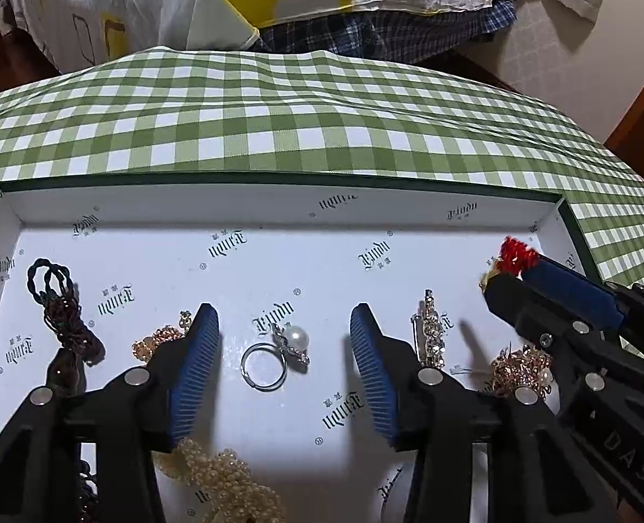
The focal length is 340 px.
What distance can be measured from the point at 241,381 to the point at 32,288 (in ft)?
0.316

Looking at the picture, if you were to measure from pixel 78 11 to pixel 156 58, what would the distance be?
41.6 centimetres

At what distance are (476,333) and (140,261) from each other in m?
0.167

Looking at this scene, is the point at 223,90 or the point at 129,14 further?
the point at 129,14

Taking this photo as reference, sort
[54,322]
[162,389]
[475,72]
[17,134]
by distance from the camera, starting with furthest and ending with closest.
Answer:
[475,72]
[17,134]
[54,322]
[162,389]

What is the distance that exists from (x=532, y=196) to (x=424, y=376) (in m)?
0.147

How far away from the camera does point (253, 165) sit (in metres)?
0.176

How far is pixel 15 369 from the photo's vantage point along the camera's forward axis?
10.0cm

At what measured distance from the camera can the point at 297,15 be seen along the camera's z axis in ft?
1.027

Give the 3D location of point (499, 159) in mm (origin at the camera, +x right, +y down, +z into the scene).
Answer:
(135, -72, 219)

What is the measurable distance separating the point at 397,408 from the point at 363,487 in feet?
0.226

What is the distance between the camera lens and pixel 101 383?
111mm

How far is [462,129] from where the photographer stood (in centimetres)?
22.9

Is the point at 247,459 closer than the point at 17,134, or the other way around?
the point at 247,459

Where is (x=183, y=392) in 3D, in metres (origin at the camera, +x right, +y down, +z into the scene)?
(-0.035, 0.035, 0.077)

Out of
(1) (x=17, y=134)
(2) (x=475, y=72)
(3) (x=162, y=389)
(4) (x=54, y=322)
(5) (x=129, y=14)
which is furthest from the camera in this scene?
(2) (x=475, y=72)

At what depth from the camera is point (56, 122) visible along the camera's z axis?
0.551 feet

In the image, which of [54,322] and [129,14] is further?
[129,14]

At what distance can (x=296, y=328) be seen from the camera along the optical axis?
5.33 inches

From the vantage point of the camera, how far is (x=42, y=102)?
0.578 ft

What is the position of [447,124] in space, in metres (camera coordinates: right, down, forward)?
(0.099, -0.102, 0.230)

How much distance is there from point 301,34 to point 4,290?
39.7 cm

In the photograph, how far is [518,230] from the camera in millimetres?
194
